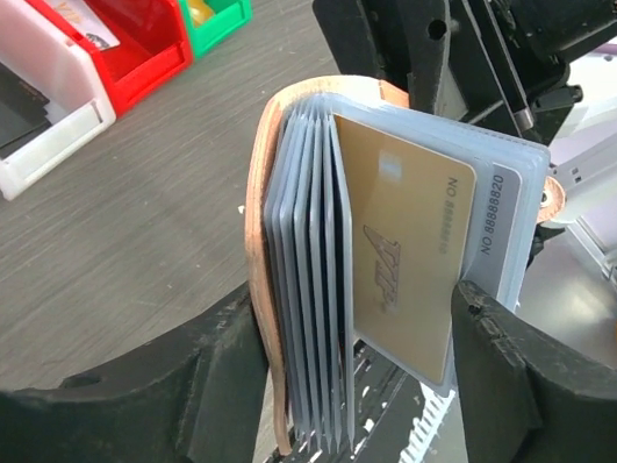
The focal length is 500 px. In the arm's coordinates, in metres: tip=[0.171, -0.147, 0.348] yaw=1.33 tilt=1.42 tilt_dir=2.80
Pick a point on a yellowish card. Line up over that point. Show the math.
Yellowish card: at (409, 185)
Where the gripper would land: (356, 285)
Offset right in the image ≈ -0.005 m, ignoring height (the point only appears right of the landing spot because of the viewpoint)
Offset up in the image ≈ 0.015 m
Image right, in the arm's axes = (cos(yaw), sin(yaw)) = (cos(1.33), sin(1.33)) = (0.238, 0.971)
Image up, in the arm's axes = (-sin(yaw), cos(yaw)) = (-0.971, 0.238)
Move = offset right × image right + offset up × image up = -0.005 × (0.238, 0.971) + 0.015 × (-0.971, 0.238) = (-0.016, -0.001) m
New position = tip + move = (0.171, -0.147) + (-0.016, -0.001) = (0.155, -0.148) m
Length of the move = √((-0.016)² + (-0.001)²) = 0.016 m
Lined up before moving (within 0.02 m)? 0.016 < 0.02, so yes
